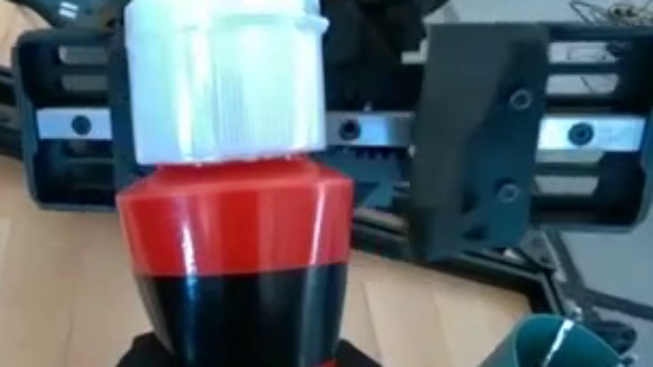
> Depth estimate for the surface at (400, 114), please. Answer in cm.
20.8cm
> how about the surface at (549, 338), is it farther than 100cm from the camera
no
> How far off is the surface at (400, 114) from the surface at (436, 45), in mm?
29mm
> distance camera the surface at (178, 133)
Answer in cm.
8.7cm
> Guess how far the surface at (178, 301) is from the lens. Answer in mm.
85mm
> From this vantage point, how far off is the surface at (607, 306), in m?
2.325m
